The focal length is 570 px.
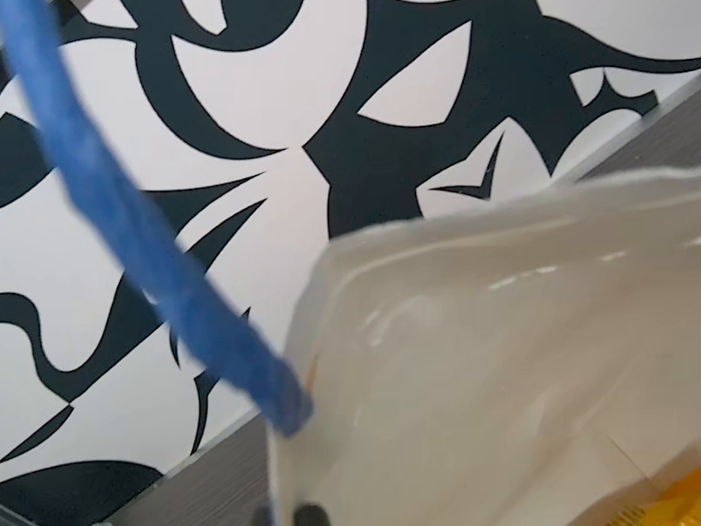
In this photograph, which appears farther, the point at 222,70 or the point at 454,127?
the point at 454,127

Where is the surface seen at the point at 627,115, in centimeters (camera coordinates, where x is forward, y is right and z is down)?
(57.1, 25.7, -13.3)

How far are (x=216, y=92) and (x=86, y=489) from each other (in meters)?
0.413

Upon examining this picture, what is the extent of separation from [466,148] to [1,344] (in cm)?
44.7

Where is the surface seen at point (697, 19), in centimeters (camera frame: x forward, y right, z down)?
(54.7, 30.7, -20.8)

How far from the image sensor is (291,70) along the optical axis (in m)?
0.450

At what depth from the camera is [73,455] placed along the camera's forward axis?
0.556 metres

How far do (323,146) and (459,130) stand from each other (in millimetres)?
127

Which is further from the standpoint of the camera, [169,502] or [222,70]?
[169,502]

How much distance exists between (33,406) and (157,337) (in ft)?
0.431

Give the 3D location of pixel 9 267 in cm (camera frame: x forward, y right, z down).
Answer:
(44.3, -28.2, 0.3)

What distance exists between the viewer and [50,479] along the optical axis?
0.559 m

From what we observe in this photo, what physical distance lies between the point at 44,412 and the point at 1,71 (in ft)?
0.994

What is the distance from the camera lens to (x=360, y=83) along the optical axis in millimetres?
475

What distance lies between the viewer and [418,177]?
21.16 inches

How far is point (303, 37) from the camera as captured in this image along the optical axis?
440 mm

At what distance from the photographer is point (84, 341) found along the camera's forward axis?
1.640ft

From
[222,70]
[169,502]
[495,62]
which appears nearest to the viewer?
[222,70]

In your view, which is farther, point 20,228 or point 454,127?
point 454,127

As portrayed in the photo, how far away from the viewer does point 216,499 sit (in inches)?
21.37

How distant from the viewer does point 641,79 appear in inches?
21.96

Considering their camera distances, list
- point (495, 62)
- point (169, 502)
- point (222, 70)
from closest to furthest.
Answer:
1. point (222, 70)
2. point (495, 62)
3. point (169, 502)

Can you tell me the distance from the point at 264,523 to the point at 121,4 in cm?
39.0
